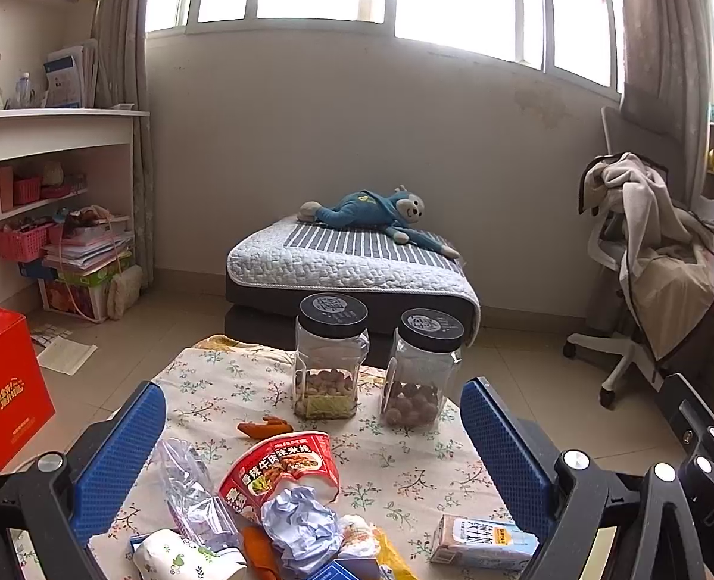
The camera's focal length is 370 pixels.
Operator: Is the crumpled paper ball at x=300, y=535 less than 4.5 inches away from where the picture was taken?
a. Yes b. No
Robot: b. No
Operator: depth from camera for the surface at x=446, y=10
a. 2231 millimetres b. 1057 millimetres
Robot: b. 1057 millimetres
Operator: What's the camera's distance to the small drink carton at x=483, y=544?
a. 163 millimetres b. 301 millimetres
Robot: b. 301 millimetres
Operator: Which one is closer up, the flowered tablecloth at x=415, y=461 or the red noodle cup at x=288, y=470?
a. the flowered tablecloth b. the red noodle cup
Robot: b. the red noodle cup
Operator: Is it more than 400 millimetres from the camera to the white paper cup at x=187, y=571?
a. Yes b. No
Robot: b. No
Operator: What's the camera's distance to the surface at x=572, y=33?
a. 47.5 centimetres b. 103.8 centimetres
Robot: b. 103.8 centimetres
